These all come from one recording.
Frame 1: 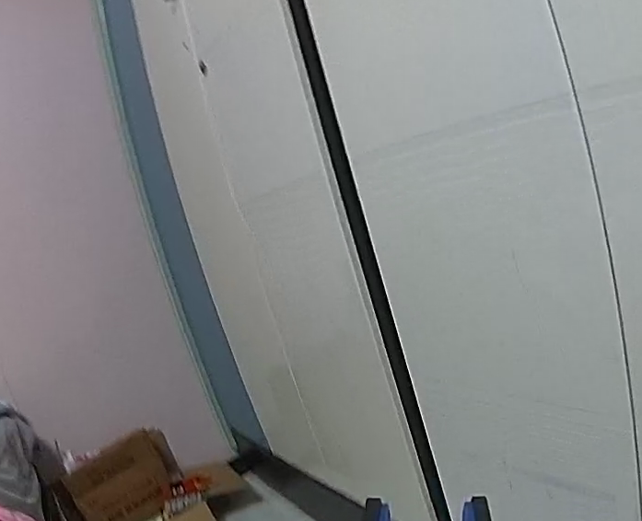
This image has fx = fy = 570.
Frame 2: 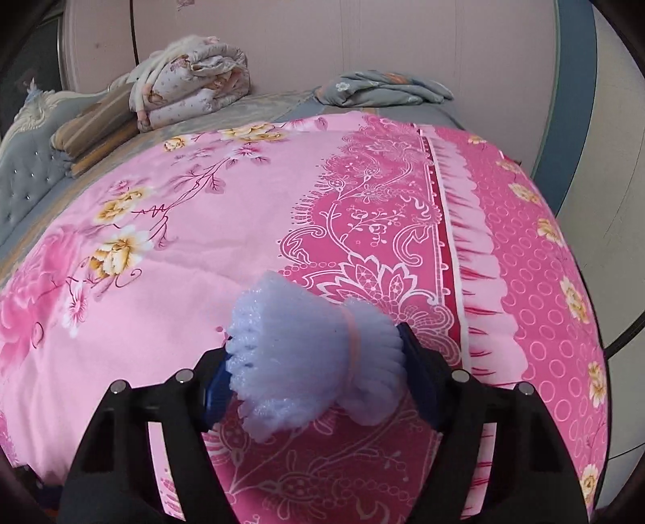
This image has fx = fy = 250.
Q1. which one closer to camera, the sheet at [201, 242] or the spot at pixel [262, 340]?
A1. The spot at pixel [262, 340] is closest.

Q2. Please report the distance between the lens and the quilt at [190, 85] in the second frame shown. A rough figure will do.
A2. The depth is 82 cm.

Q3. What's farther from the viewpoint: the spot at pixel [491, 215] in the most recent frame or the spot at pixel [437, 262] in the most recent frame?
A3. Farther: the spot at pixel [491, 215] in the most recent frame

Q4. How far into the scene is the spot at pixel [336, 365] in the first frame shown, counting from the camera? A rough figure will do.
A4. Looks like 96 cm.

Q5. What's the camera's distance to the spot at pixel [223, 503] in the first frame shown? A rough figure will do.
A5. The spot at pixel [223, 503] in the first frame shown sits about 168 cm away.

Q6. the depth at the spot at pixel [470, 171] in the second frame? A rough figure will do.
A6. Close to 26 cm.

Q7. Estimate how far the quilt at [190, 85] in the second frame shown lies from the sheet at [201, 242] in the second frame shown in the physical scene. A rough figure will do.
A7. 116 cm or so.

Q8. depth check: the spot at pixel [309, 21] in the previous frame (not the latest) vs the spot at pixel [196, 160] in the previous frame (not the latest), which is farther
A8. Farther: the spot at pixel [196, 160] in the previous frame (not the latest)

